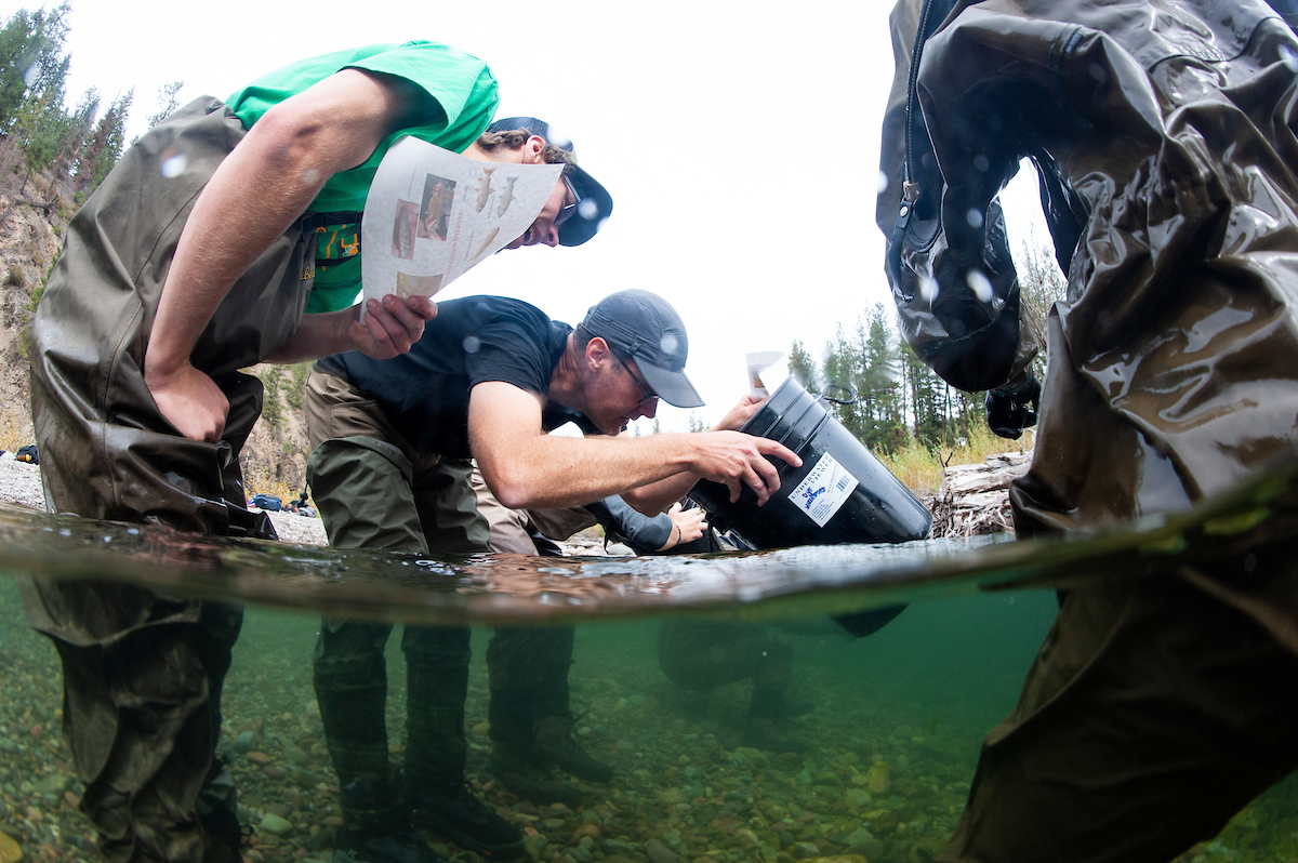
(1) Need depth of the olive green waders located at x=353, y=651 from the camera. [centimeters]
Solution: 172.2 centimeters.
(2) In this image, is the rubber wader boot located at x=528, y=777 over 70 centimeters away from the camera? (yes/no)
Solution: Yes.
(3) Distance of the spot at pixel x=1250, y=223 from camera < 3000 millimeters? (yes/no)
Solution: Yes.
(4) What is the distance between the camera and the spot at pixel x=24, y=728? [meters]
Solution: 1.758 meters.
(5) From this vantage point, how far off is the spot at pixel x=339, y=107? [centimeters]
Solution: 203.0 centimeters.
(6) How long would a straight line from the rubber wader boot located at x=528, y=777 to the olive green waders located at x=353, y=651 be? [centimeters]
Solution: 46.6 centimeters.
